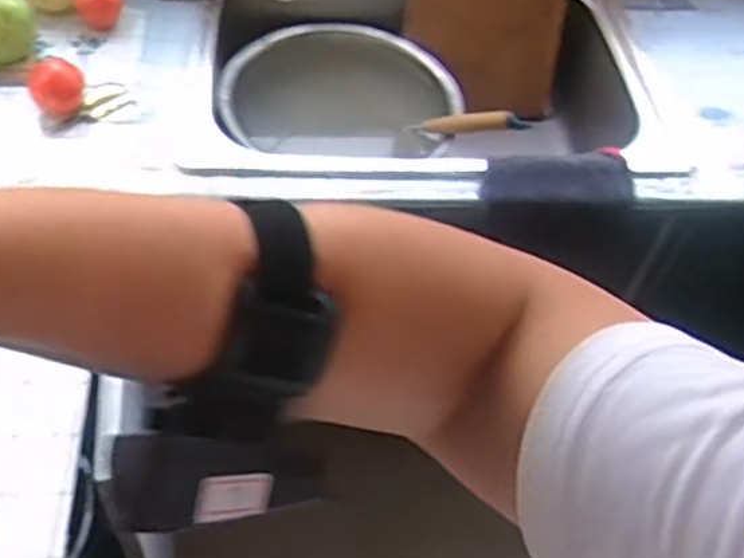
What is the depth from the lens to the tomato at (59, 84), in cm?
96.4
